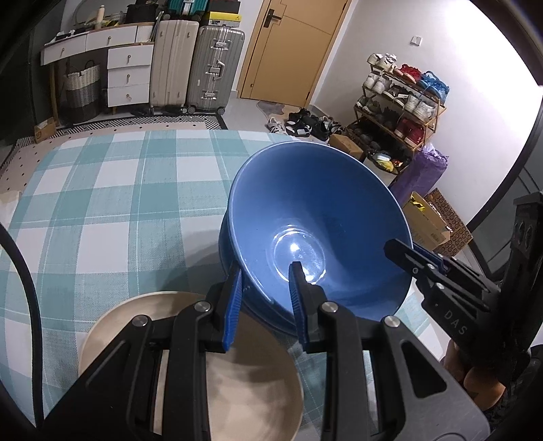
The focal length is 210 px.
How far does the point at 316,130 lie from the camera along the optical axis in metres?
2.00

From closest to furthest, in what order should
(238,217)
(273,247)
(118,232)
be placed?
(238,217) → (273,247) → (118,232)

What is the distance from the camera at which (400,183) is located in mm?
1446

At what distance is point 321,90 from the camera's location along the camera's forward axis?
101.44 inches

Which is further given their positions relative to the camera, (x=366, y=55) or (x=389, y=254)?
(x=366, y=55)

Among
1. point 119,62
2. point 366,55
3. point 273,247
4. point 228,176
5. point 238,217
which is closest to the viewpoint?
point 238,217

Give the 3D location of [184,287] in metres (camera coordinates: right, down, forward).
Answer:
(-0.111, 0.103, 0.255)

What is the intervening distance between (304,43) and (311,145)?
8.985 ft

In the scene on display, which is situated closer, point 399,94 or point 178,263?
point 178,263

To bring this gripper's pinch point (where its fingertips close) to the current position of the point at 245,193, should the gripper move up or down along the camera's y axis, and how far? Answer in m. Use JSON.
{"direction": "up", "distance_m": 0.050}

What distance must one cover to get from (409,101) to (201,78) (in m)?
1.79

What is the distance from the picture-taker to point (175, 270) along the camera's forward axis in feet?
0.88

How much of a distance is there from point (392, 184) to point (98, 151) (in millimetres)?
1893

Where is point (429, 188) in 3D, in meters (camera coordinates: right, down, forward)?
(1.427, -0.199, 1.379)

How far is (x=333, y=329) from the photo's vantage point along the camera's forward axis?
0.211 feet

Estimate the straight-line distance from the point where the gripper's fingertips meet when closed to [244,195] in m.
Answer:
0.07

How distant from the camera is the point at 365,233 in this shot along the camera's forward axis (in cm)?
22.2

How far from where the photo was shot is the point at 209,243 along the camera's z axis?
12.41 inches

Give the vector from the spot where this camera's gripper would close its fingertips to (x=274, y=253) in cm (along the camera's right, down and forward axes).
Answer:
(1.0, 1.0, 8.9)

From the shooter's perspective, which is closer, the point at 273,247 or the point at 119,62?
the point at 273,247

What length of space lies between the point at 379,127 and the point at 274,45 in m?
1.57

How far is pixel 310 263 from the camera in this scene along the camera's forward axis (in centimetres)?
23.1

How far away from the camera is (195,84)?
1536 mm

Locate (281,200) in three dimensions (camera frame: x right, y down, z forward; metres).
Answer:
(0.018, -0.012, 0.227)

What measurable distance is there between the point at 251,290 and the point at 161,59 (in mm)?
1917

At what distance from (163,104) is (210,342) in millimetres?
2041

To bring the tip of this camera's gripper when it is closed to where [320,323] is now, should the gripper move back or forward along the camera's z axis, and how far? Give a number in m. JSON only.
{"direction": "back", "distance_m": 0.058}
